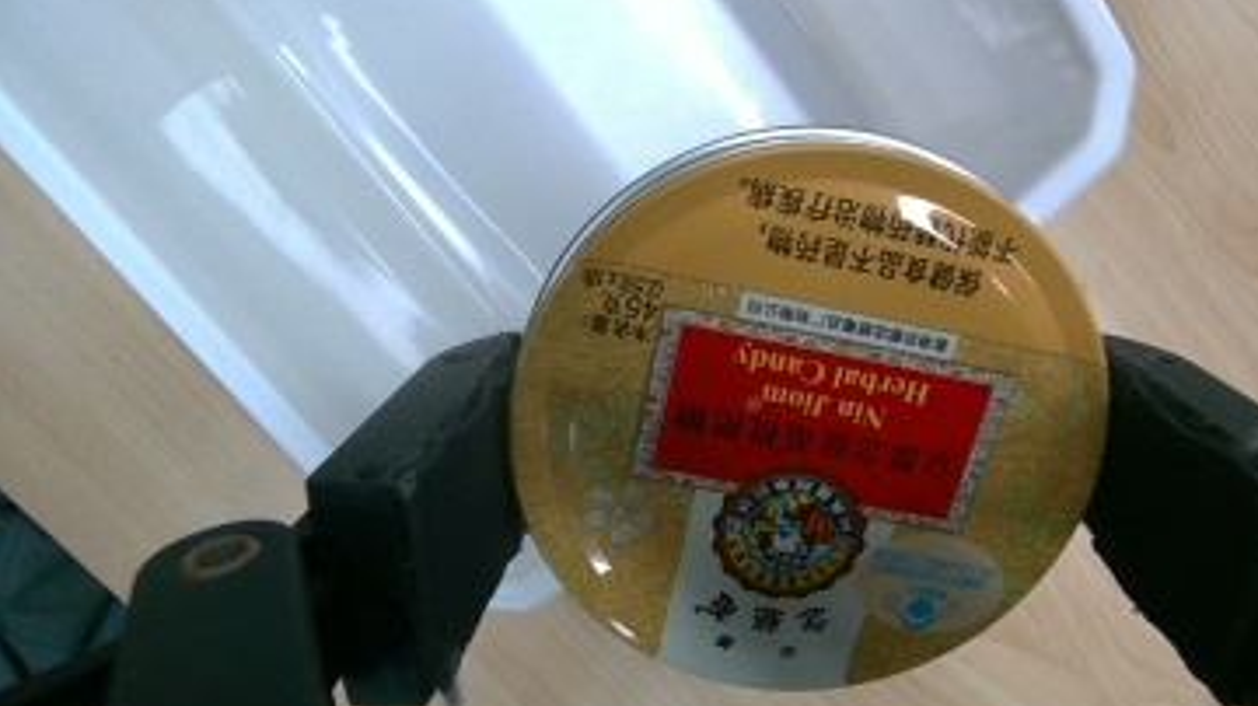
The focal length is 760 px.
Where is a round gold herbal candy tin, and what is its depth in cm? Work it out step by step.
Location: (812, 393)
Edges: (515, 408), (1105, 408)
Size in the image = 1105 - 515 = 590 px
Real size ≈ 5.9 cm
Depth = focal length * real size / size in the image = 760 * 5.9 / 590 = 7.6 cm
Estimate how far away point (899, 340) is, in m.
0.072
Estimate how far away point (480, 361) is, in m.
0.084
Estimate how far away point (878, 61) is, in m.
0.266
